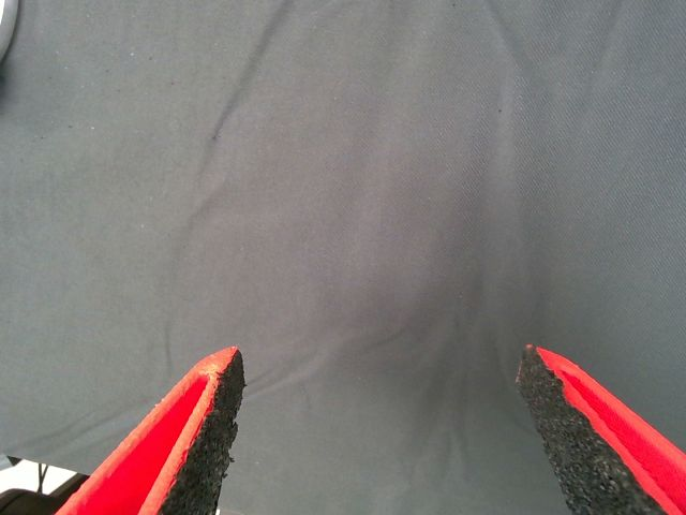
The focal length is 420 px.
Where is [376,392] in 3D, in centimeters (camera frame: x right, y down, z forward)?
(1.7, 6.9, 22.4)

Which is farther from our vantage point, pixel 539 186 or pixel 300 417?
pixel 300 417

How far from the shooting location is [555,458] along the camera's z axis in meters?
0.084

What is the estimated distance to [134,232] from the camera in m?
0.208

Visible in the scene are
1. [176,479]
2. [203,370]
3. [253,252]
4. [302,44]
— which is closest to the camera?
[176,479]

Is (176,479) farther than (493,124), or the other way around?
(493,124)

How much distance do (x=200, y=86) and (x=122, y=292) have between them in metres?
0.112

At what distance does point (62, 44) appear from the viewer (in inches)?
7.44

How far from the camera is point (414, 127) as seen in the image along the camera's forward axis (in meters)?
0.192

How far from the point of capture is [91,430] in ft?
0.777

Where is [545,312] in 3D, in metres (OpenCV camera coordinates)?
(0.101, 0.024, 0.209)

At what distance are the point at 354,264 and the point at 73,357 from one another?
0.164 m

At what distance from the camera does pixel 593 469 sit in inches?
2.82

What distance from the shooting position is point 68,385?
9.08 inches

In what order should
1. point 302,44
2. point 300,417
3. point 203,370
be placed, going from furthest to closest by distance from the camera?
point 300,417, point 302,44, point 203,370

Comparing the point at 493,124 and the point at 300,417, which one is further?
the point at 300,417

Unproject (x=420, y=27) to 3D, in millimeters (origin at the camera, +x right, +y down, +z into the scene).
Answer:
(33, -105, 182)

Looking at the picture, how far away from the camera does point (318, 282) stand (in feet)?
0.693

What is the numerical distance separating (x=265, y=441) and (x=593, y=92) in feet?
0.799

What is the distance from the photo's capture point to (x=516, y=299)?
0.208 meters

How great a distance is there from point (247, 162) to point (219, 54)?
1.95 inches

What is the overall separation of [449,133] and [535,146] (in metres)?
0.040

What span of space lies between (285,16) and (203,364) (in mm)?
163
